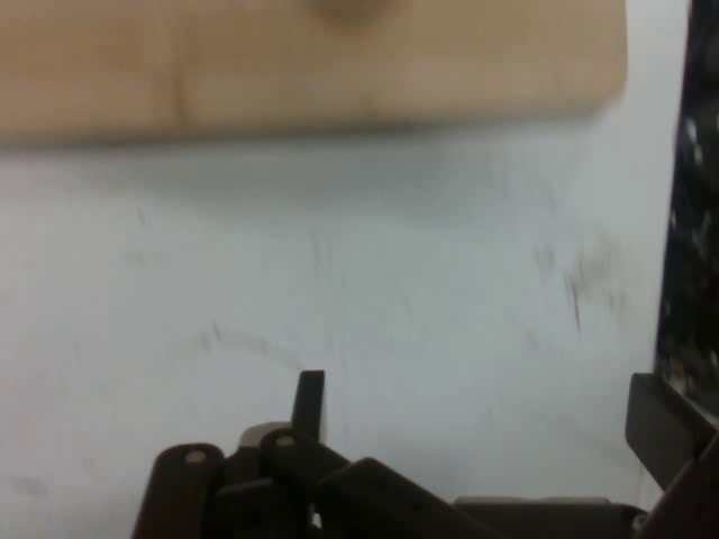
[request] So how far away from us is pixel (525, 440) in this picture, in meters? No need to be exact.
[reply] Close to 0.30 meters.
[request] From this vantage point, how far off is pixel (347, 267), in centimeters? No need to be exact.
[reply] I'd estimate 30 centimeters.
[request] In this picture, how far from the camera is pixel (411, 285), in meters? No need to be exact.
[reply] It's 0.30 meters away.
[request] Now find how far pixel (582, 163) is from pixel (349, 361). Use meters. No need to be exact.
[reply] About 0.13 meters.
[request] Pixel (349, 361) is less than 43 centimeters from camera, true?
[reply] Yes.
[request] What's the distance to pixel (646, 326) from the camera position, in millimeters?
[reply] That's 301 millimeters.
